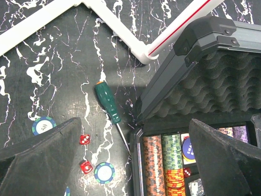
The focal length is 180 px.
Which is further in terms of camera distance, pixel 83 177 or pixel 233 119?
pixel 233 119

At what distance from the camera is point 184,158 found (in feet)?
1.270

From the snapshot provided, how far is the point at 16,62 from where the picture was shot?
337mm

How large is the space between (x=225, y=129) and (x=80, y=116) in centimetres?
32.4

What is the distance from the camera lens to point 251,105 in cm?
40.1

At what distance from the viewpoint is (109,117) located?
0.376 metres

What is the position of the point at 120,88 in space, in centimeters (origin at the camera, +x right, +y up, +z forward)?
(-2.1, 2.1, 39.3)

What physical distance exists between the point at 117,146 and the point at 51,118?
0.138 meters

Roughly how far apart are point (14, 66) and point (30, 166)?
31.5 cm

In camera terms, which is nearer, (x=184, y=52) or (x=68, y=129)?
(x=68, y=129)

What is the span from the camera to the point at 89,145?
0.355 meters

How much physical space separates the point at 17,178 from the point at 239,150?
94 millimetres

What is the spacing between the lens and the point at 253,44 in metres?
0.182

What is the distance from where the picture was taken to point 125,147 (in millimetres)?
378

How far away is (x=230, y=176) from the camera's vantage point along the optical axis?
0.082m

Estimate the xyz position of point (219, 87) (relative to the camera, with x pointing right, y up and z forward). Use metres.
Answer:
(0.142, 0.016, 0.285)

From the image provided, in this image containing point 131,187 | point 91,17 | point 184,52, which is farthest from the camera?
point 91,17
